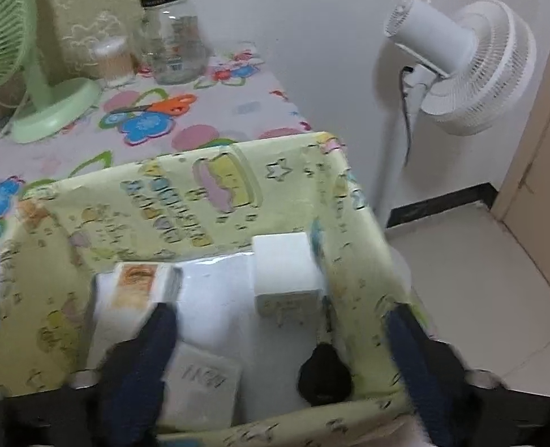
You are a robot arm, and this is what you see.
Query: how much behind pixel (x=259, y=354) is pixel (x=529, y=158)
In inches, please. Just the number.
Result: 28.1
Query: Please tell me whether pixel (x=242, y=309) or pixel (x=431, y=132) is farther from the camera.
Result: pixel (x=431, y=132)
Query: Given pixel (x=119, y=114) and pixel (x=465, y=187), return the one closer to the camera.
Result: pixel (x=119, y=114)
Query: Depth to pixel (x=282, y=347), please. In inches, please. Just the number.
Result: 8.0
